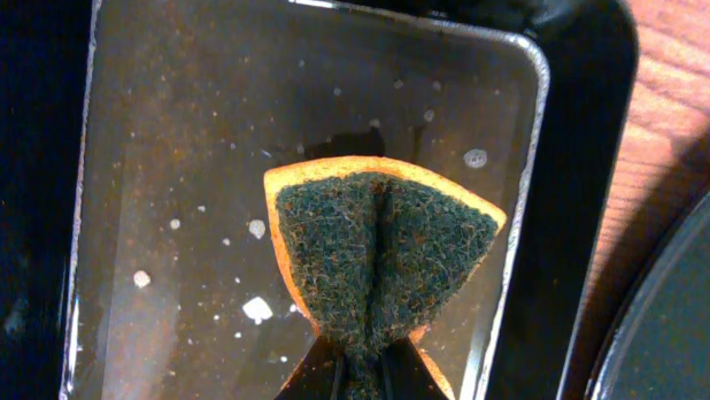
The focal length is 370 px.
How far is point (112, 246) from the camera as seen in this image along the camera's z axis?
0.479ft

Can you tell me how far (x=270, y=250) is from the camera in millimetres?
149

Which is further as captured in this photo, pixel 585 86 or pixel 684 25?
pixel 684 25

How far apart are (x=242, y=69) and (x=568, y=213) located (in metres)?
0.13

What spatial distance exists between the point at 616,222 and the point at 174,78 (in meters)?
0.19

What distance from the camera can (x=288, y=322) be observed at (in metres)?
0.15

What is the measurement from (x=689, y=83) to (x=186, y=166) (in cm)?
20.7

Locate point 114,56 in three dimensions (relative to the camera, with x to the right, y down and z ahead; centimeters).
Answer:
(-8.8, -5.3, 13.8)

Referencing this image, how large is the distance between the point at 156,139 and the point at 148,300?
0.209 feet

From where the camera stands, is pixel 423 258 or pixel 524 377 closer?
pixel 423 258

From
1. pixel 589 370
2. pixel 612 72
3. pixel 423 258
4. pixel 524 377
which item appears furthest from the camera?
pixel 589 370

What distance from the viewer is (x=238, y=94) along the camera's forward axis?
0.14m

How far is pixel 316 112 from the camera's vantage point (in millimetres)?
143

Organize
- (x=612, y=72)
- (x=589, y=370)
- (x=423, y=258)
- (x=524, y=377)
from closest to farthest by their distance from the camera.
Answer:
(x=423, y=258), (x=612, y=72), (x=524, y=377), (x=589, y=370)

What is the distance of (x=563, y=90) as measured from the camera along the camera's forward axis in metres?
0.14

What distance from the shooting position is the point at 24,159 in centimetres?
11.9

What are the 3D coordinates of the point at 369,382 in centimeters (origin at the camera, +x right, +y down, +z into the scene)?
(0.3, 3.6, 7.4)

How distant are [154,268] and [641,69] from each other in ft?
0.70

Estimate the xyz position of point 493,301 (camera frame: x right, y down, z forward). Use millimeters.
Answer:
(58, 42, 153)

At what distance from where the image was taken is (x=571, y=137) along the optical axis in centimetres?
12.9

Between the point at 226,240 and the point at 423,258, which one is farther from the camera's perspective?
the point at 226,240

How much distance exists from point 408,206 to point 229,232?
0.09 meters

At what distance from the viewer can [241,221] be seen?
14.7cm
